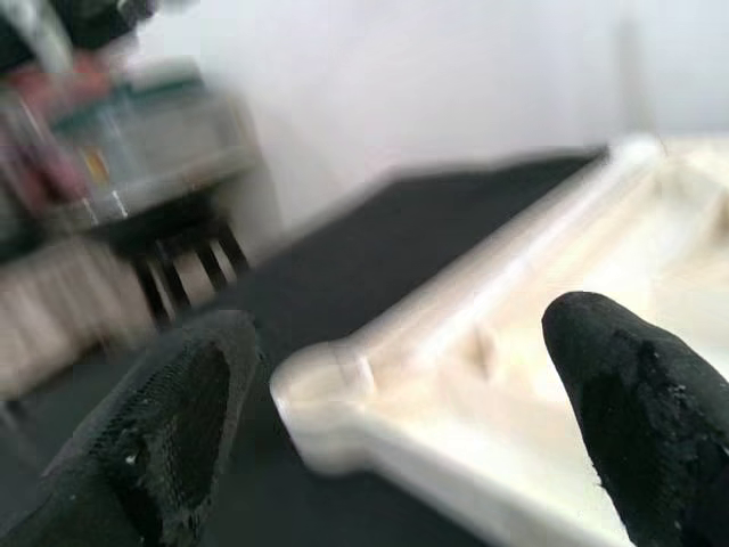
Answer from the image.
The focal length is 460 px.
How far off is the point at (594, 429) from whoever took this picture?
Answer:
81 mm.
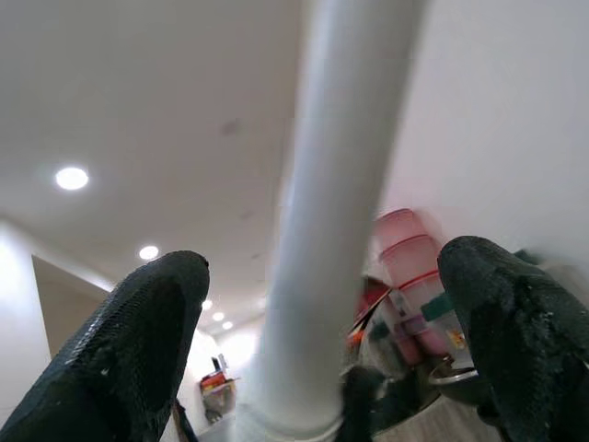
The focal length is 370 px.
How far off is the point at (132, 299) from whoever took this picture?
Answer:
70 mm.
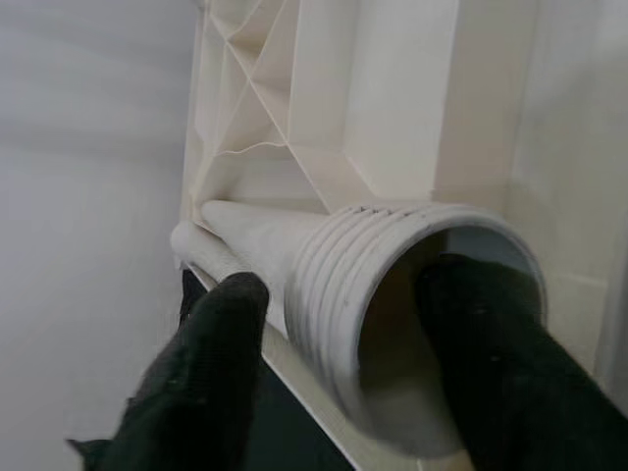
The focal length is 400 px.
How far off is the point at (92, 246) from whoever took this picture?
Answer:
558 mm.
